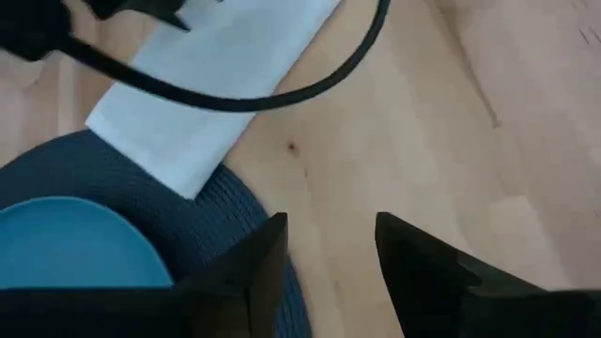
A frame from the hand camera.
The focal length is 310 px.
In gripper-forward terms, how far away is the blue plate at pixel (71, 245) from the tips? 10.8 cm.
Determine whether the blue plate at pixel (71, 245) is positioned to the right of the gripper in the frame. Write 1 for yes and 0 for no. 0
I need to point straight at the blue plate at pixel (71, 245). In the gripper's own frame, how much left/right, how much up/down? Left by 19.4 cm and down by 8.4 cm.
